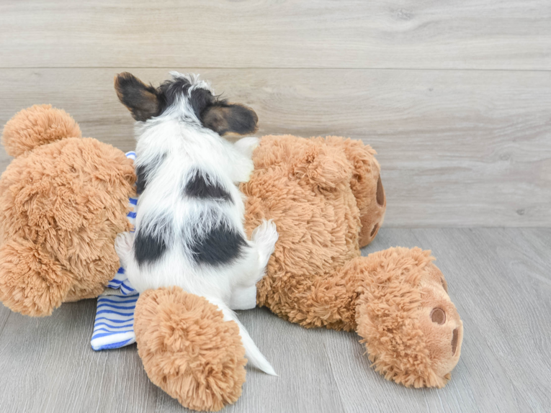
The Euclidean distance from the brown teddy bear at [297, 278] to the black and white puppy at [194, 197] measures 5.5 inches.
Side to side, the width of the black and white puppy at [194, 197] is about 5.1 inches.
